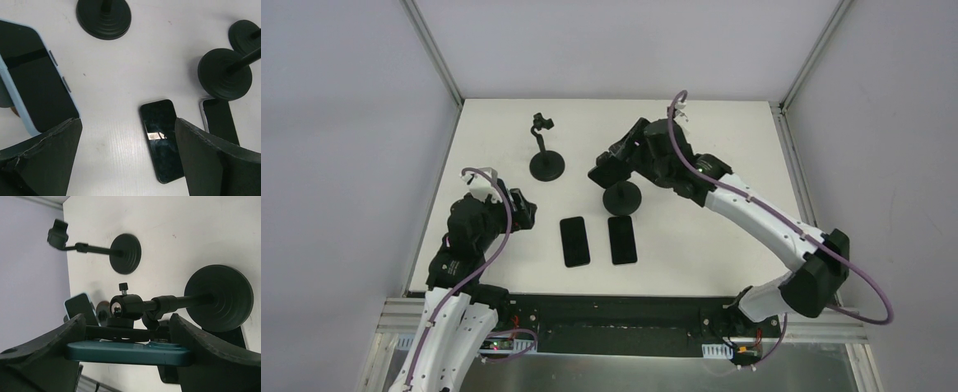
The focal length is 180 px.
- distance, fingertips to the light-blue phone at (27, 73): 5 in
